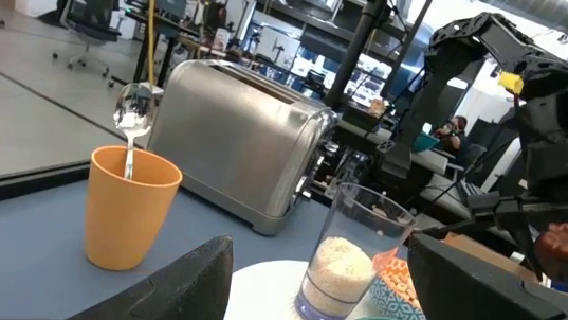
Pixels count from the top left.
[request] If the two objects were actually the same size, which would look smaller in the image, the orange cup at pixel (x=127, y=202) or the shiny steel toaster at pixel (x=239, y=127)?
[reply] The shiny steel toaster
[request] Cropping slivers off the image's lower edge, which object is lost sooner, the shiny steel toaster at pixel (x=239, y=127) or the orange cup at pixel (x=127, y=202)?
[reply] The orange cup
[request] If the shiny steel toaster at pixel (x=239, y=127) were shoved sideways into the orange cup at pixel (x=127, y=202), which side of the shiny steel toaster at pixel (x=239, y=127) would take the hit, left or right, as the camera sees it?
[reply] Left
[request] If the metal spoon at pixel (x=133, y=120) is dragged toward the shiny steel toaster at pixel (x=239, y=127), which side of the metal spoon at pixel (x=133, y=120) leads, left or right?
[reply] Right
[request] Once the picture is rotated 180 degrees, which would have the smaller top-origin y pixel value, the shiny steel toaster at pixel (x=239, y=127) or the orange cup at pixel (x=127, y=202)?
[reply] The orange cup
